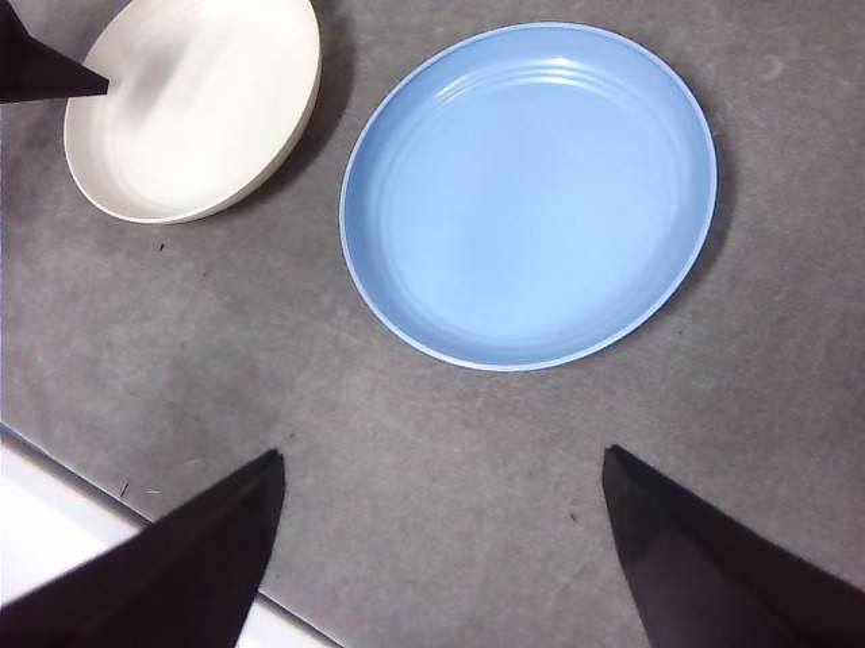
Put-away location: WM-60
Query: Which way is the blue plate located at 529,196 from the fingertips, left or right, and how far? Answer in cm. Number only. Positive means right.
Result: 4.8
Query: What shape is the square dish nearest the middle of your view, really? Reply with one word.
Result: Round
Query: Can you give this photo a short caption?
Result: Two empty dishes seen from above
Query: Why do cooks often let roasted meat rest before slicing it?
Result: Resting helps the meat keep more of its juices when it is cut.
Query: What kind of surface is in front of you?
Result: A mottled grey surface
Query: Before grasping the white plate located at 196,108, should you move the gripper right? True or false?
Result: false
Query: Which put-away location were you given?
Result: The put-away location is WM-60.
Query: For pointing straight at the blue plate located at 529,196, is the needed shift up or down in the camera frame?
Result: up
